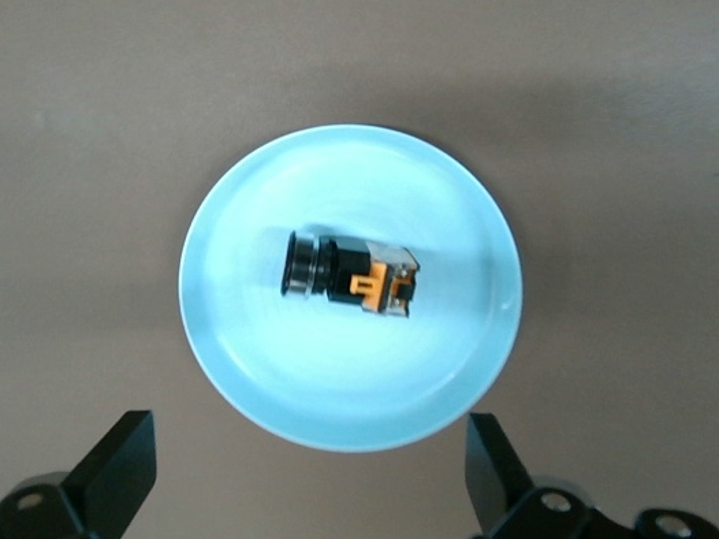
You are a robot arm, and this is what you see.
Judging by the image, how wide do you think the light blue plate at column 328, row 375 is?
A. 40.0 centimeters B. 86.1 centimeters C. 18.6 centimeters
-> C.
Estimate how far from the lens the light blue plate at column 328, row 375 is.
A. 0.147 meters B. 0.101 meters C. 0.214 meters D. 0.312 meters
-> D.
